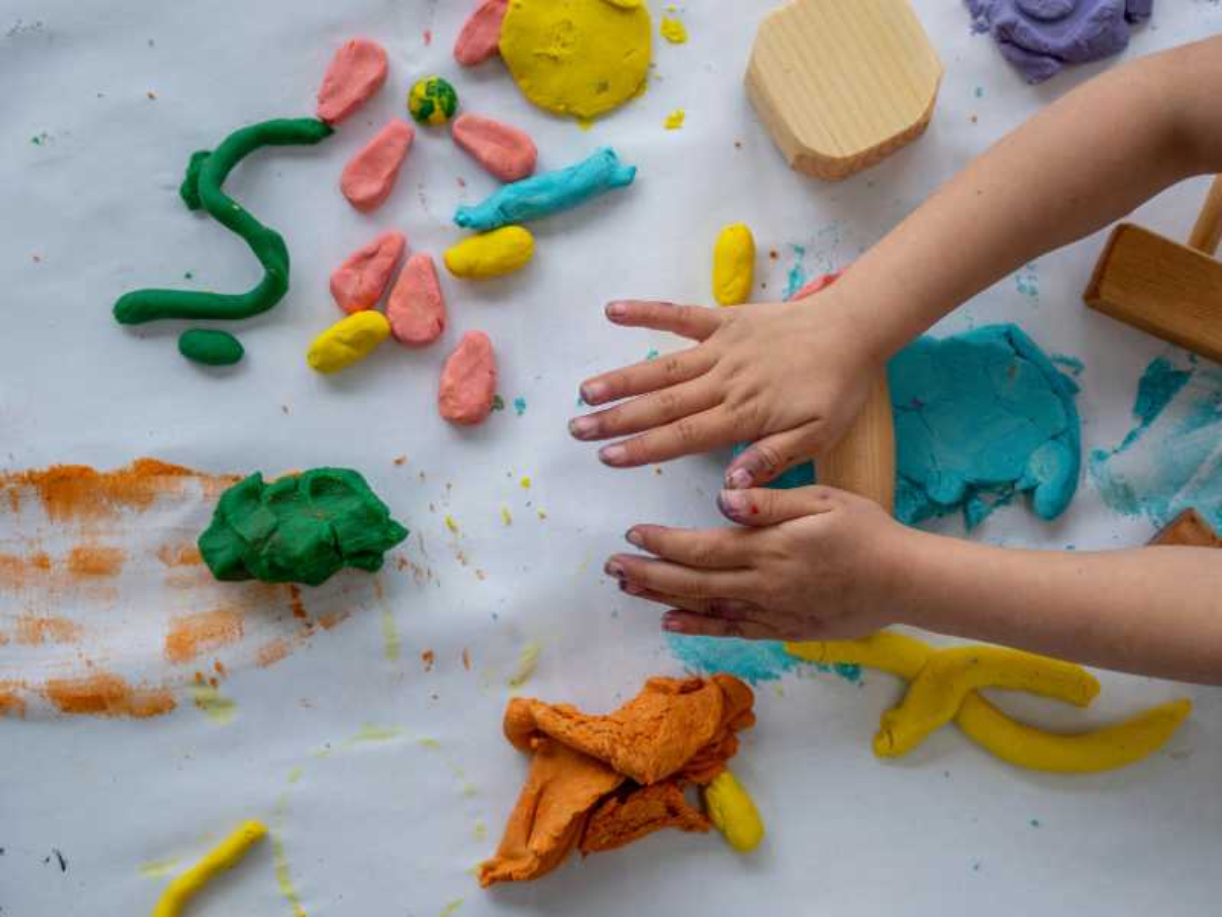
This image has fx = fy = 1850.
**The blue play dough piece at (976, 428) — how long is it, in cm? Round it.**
14 centimetres.

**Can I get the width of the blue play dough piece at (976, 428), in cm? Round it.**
8 centimetres.

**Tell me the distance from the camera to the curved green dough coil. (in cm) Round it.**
77 centimetres.

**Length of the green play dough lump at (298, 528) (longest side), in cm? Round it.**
8 centimetres.

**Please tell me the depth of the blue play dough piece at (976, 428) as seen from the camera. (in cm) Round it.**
78 centimetres.

